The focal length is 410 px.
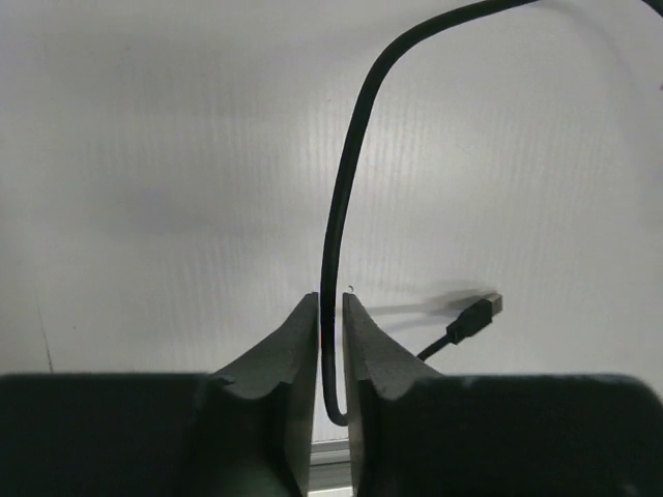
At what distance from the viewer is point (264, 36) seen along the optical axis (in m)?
0.192

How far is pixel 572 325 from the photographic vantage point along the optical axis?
0.270m

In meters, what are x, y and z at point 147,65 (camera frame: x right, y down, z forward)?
(-0.081, -0.094, 0.189)

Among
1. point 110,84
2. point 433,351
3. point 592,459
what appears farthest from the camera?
point 433,351

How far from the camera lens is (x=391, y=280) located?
0.240 metres

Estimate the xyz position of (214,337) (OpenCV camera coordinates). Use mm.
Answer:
(-61, 43, 236)

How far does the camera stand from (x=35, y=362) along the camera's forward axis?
0.742 ft

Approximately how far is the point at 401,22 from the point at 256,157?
0.332 ft

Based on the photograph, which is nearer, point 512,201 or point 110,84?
point 110,84

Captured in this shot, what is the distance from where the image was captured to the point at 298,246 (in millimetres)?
226

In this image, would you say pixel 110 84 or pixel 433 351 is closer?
pixel 110 84

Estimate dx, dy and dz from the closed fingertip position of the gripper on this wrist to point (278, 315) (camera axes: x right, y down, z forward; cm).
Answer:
(-2.2, 1.4, 8.7)

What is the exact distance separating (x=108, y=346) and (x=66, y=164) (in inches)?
3.98

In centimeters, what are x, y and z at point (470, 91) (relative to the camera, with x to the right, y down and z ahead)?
(8.3, -9.3, 21.3)

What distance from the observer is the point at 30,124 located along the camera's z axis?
19.0cm

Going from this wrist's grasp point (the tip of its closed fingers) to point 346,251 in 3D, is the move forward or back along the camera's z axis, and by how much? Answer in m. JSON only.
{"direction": "forward", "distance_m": 0.081}

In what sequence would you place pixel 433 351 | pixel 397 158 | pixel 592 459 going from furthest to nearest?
pixel 433 351, pixel 397 158, pixel 592 459

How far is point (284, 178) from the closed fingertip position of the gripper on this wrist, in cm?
9.0

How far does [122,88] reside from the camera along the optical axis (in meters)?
0.190

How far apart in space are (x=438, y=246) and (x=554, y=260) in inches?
3.26

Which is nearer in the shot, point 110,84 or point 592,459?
point 592,459

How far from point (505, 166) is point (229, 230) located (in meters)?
0.162

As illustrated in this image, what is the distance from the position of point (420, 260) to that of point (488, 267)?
1.83 inches

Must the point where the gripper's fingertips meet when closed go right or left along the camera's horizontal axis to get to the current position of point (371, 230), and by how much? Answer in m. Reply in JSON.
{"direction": "right", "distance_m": 0.032}

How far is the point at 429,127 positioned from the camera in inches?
8.49

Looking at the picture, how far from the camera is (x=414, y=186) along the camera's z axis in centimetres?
22.4

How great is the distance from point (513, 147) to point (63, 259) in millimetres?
254
